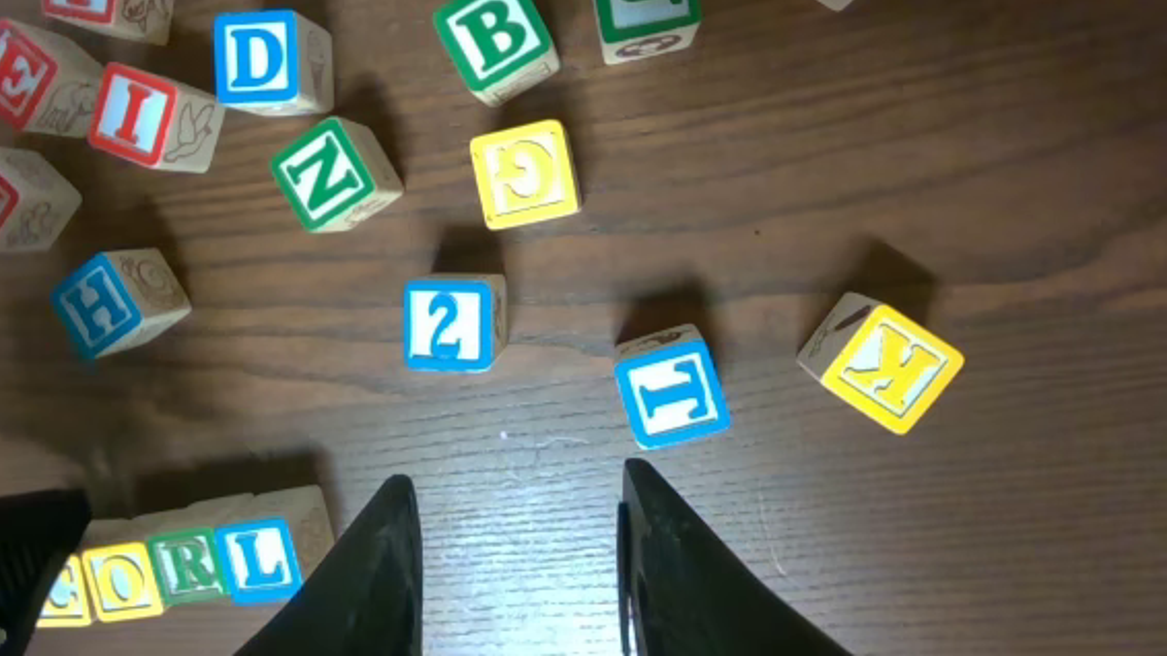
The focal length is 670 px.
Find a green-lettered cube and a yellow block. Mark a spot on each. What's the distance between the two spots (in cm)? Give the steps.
Green-lettered cube: at (491, 27), depth ≈ 20.9 cm
Yellow block: at (522, 153), depth ≈ 21.1 cm
Offset across the image ≈ 4.0 cm
Depth offset = 21.1 − 20.9 = 0.2 cm
Total distance = √(offset across the image² + depth offset²) = √(4.0² + 0.2²) = 4.0 cm
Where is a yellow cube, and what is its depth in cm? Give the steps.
Location: (120, 572)
Opposite edges: (115, 546), (131, 618)
Size in pixels = √((131 − 115)² + (618 − 546)²) = 74 px
Actual size ≈ 2.9 cm
Depth = focal length × actual size ÷ size in pixels = 670 × 2.9 ÷ 74 = 26.3 cm
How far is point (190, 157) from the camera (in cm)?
24.9
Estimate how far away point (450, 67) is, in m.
0.24
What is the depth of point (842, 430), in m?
0.23
